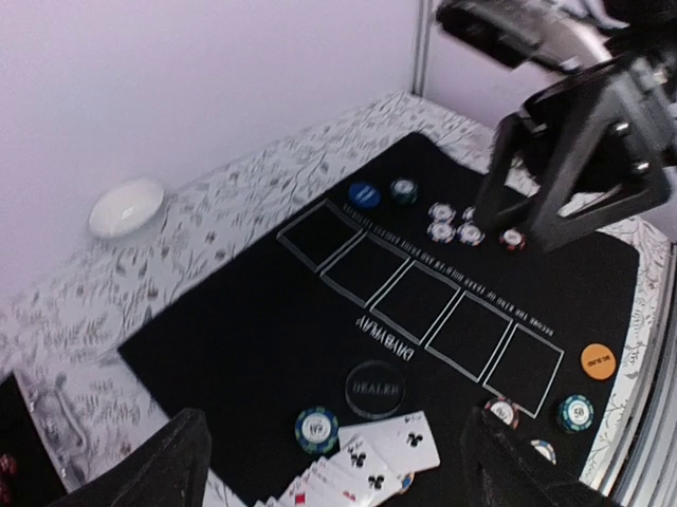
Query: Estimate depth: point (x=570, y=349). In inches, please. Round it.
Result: 14 inches.
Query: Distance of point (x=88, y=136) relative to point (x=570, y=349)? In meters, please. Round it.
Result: 0.68 meters.
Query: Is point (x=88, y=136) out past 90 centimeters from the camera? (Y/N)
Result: N.
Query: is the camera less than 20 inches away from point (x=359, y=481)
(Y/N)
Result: Y.
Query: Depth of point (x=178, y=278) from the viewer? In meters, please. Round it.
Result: 0.45 meters.
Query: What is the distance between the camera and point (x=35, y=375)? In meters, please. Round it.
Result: 0.33 meters.
